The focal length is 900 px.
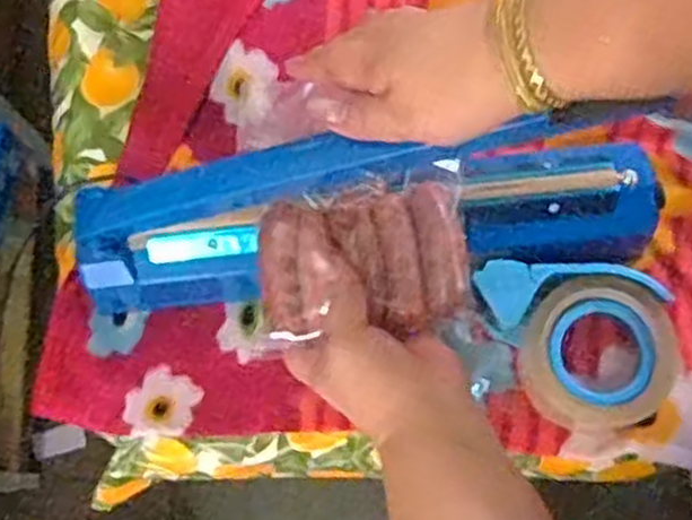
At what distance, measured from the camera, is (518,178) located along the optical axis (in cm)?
58.5

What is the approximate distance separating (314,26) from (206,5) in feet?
0.254

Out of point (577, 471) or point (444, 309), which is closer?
point (444, 309)

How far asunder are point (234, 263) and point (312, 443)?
5.50 inches

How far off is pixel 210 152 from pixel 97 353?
0.544 feet

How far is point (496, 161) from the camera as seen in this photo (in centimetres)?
58.4

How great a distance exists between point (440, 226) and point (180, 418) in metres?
0.227

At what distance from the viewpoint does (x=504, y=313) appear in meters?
0.598

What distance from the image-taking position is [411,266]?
0.563 meters

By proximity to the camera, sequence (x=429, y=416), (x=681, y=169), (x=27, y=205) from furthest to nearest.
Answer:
(x=27, y=205), (x=681, y=169), (x=429, y=416)

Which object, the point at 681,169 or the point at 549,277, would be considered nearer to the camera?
the point at 549,277

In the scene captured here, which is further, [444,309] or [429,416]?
[444,309]

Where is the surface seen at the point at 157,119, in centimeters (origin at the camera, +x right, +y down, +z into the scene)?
(-13.8, -10.3, 66.5)

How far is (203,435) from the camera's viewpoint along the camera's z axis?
630 mm

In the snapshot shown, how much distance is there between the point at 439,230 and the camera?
1.862 feet

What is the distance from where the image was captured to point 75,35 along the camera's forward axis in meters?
0.723

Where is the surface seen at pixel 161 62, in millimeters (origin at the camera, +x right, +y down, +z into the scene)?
(-132, -141, 651)

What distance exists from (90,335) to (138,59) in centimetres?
22.4

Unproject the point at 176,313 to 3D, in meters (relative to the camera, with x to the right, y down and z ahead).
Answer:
(-0.123, 0.039, 0.661)

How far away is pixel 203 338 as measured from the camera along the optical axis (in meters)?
0.654

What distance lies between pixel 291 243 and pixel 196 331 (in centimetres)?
13.1

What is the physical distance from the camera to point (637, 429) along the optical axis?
0.600 meters

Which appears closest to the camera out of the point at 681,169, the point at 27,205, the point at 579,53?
the point at 579,53
